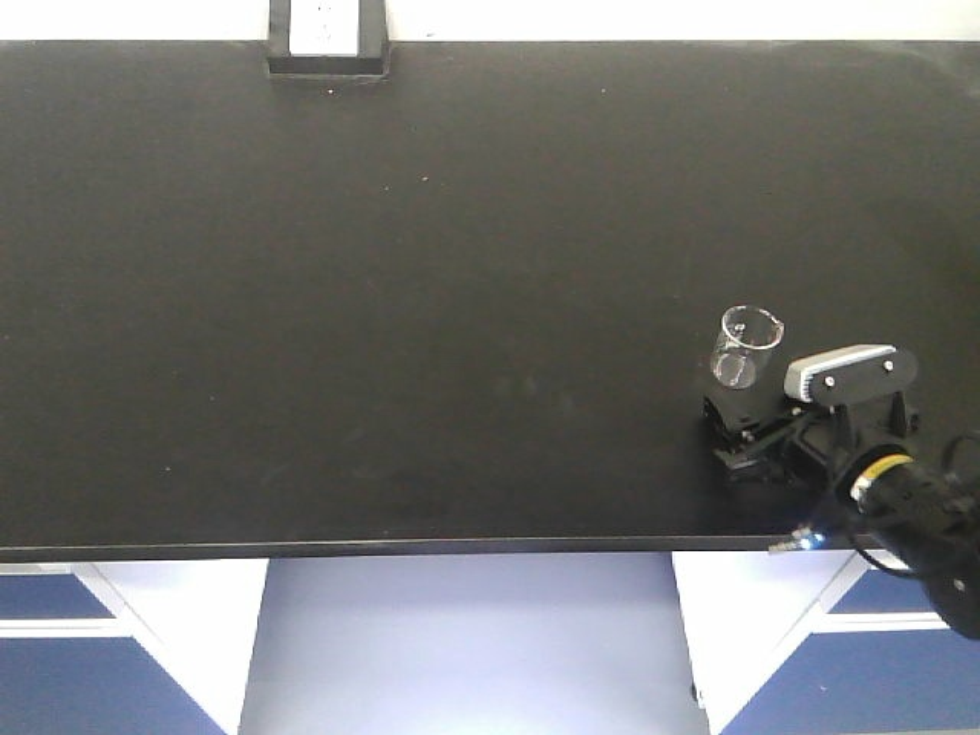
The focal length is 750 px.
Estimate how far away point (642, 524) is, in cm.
57.2
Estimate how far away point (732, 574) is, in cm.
101.4
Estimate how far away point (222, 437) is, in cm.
62.0
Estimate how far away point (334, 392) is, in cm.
64.6
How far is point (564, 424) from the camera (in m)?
0.630
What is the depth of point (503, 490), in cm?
59.1
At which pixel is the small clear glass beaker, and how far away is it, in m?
(746, 331), 0.648 m
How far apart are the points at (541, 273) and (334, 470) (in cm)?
28.6
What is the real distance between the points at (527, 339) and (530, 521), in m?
0.189
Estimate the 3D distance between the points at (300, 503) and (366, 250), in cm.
29.4
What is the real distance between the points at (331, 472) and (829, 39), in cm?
92.7
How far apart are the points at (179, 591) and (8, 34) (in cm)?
79.1
